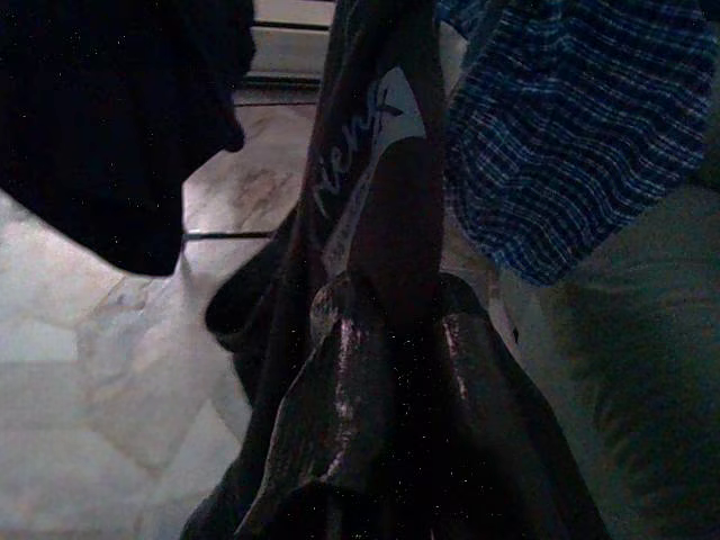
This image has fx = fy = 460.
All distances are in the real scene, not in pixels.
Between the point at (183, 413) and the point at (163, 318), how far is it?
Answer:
roughly 22.1 cm
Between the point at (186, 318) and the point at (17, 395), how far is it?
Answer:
roughly 30.9 cm
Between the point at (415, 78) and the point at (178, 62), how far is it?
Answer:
roughly 38.2 cm
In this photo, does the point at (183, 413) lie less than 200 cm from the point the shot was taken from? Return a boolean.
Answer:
true
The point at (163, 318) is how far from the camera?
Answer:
The depth is 94.6 cm.
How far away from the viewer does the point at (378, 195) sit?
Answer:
Maybe 9.6 cm.
